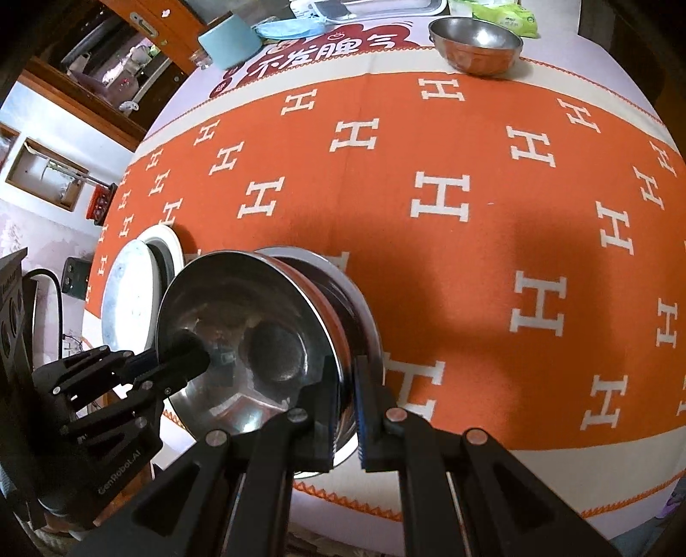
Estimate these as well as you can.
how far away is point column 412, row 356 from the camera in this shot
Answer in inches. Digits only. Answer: 6.8
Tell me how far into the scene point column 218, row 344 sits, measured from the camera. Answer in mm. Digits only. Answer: 153
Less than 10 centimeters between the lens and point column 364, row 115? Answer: no
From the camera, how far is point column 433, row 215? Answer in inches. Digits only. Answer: 7.3
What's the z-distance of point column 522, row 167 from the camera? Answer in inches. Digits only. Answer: 6.6
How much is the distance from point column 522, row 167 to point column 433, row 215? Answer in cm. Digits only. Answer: 10.0
